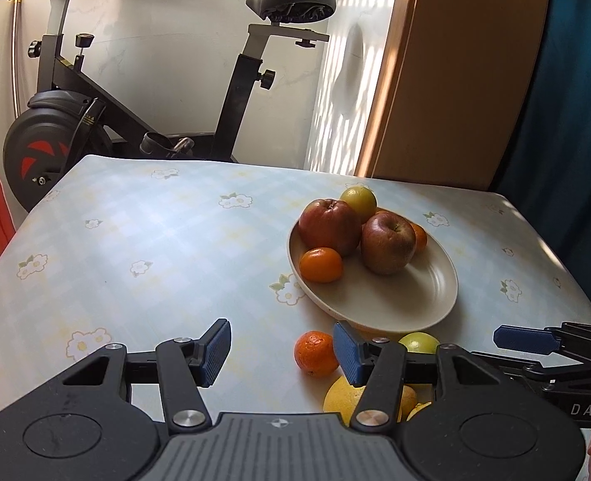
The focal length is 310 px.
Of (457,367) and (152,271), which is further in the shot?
(152,271)

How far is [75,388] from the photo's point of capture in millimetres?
58

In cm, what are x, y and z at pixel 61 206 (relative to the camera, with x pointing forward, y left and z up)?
(35.1, 33.1, 5.2)

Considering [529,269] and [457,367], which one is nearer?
[457,367]

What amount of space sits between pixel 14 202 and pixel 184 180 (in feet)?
2.968

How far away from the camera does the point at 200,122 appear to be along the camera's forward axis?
102.9cm

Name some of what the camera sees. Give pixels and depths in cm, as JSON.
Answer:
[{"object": "loose mandarin", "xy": [314, 353], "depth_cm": 21.9}, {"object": "exercise bike", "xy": [90, 108], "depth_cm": 65.1}, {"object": "pale flowered cloth", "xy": [140, 241], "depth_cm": 32.4}, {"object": "cream plate", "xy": [415, 304], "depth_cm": 30.8}]

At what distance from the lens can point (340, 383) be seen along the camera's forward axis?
19.6 cm

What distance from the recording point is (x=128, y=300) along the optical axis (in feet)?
0.859

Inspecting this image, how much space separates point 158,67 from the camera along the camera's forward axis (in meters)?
0.870

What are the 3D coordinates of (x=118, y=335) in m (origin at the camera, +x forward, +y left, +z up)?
(0.232, 0.153, -0.082)

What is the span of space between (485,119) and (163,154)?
26.24 inches

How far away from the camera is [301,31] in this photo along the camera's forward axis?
0.641m

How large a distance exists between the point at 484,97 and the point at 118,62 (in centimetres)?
108.6

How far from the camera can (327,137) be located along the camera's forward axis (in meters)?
0.884

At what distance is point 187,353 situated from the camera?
0.097 m

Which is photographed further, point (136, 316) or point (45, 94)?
point (45, 94)

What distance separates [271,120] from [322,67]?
271mm
